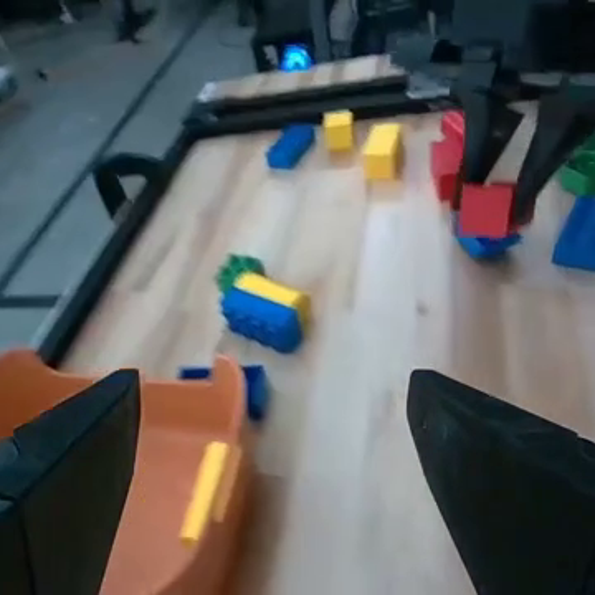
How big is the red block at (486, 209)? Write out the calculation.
Actual size ≈ 3.2 cm
Edges: (485, 186), (488, 237)
Apparent size = √((488 − 485)² + (237 − 186)²) = 51 px
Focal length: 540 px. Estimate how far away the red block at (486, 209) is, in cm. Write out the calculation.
Depth = focal length × actual size / apparent size = 540 × 3.2 / 51 = 33.9 cm
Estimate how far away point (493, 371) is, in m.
0.356
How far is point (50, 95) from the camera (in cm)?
385.3
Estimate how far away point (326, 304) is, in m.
0.442
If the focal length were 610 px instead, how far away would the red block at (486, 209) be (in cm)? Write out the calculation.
Depth = focal length × actual size / apparent size = 610 × 3.2 / 51 = 38.3 cm
